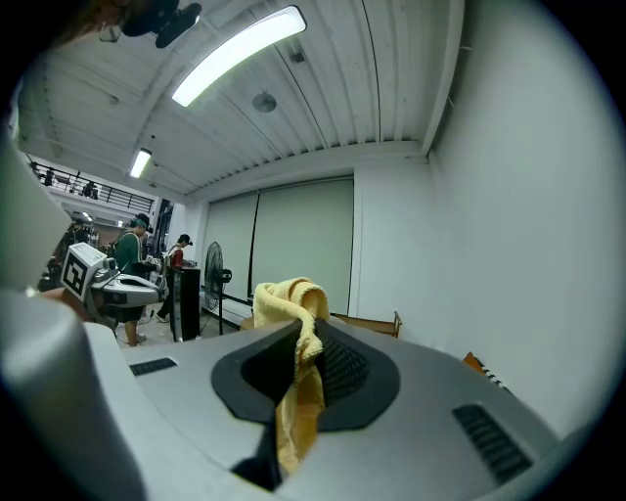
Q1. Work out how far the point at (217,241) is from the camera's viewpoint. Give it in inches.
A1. Approximately 115.9 in.

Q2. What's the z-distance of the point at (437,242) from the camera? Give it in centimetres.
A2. Somewhere near 142.5 cm.

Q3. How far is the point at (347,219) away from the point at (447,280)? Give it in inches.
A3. The distance is about 57.0 in.

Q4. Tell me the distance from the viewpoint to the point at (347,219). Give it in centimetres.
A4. 202.6 cm from the camera.

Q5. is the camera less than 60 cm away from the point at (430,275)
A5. No

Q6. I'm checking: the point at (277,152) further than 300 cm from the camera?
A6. No

